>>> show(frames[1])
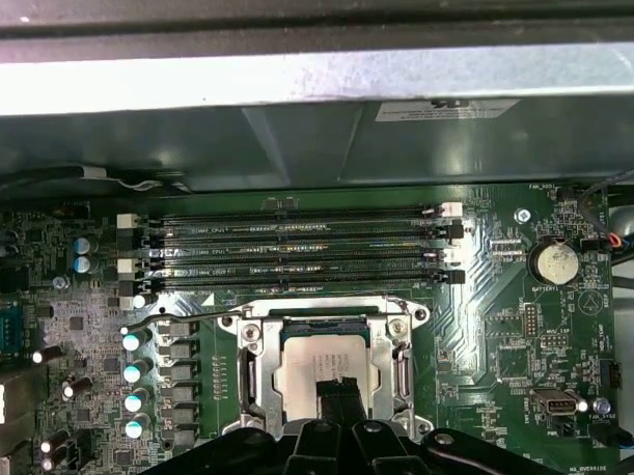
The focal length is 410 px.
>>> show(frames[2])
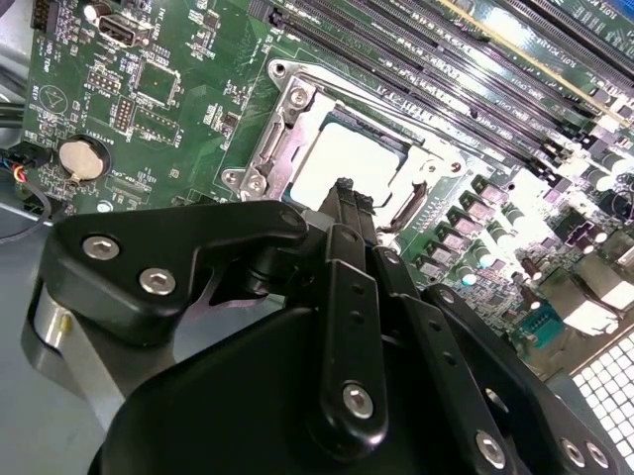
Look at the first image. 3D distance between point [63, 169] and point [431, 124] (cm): 12.9
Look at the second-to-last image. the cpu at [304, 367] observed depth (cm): 19.3
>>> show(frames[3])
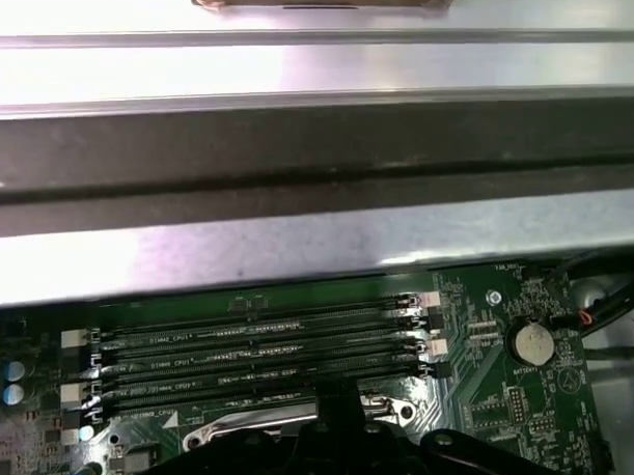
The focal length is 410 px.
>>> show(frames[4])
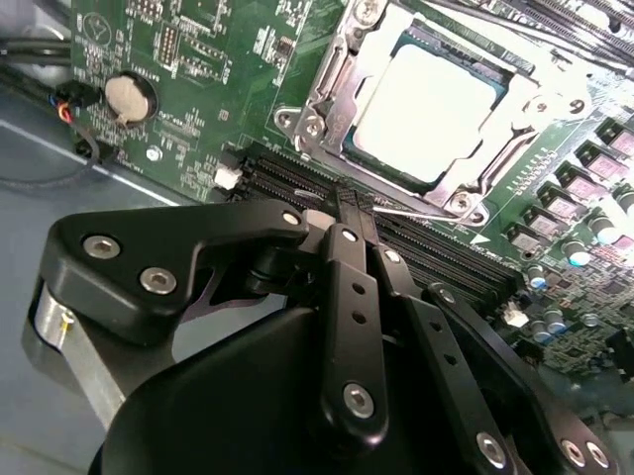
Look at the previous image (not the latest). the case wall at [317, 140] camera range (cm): 4.4
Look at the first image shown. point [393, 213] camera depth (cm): 20.0
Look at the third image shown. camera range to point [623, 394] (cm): 21.9
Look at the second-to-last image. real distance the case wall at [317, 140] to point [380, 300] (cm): 15.7
